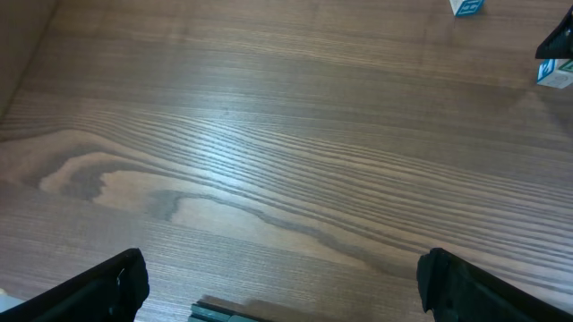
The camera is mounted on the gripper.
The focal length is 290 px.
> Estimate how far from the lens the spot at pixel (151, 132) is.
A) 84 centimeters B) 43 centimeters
B)
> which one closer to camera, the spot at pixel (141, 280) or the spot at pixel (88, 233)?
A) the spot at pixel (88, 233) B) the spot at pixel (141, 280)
B)
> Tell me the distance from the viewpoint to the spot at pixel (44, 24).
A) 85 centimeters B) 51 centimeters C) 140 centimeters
B)
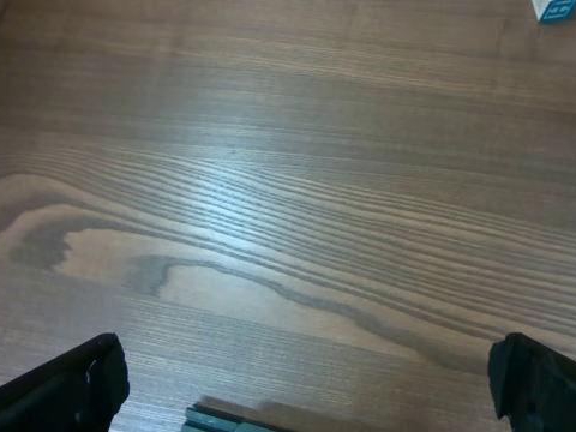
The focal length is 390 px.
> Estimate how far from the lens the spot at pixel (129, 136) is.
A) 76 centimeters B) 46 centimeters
B)
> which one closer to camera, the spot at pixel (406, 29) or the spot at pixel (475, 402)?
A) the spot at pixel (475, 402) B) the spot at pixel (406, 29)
A)
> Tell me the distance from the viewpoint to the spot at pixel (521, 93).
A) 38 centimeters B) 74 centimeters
A)
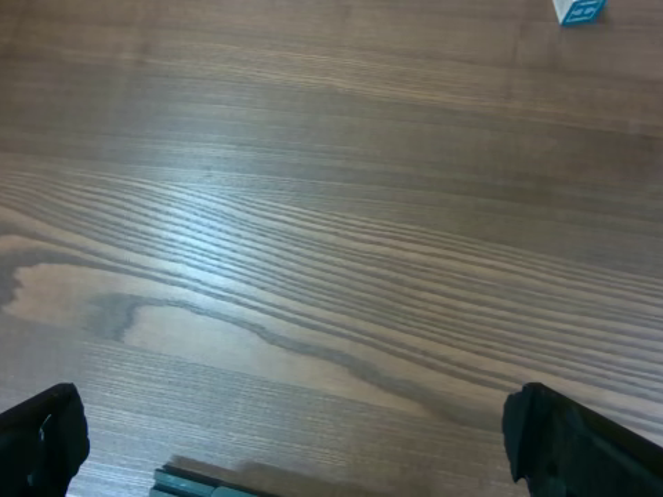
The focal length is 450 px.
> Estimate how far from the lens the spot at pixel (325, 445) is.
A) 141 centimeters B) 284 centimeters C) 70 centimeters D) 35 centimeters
D)
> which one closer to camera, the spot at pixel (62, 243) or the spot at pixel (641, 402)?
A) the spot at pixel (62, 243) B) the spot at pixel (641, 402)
B)
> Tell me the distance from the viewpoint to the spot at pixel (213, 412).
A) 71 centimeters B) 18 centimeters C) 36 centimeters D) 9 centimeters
C)
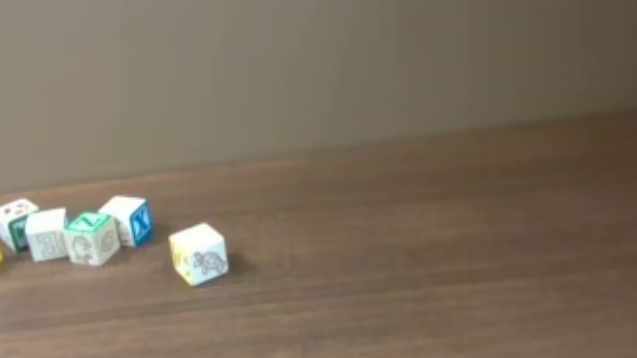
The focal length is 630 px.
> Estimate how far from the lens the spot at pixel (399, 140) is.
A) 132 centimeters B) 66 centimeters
B)
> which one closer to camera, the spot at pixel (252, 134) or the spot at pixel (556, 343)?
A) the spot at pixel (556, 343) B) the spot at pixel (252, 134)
A)
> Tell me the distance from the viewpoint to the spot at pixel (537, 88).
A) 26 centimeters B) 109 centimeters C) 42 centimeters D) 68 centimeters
D)
